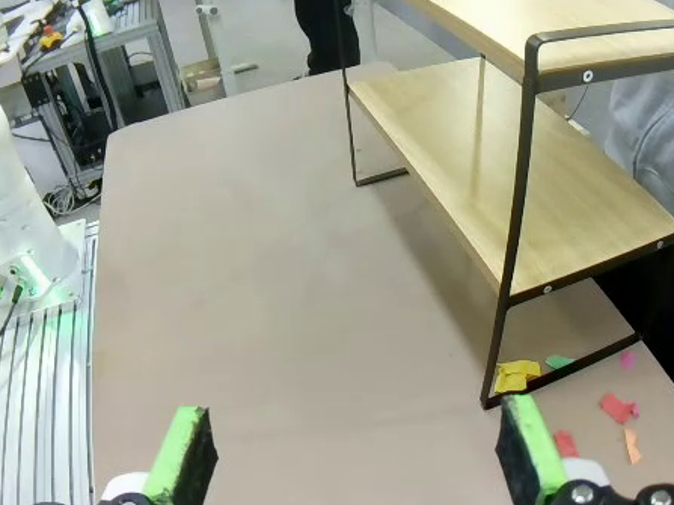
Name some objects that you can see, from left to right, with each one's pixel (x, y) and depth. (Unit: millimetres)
red paper scrap: [564, 440], 457 mm
red paper scrap: [621, 412], 466 mm

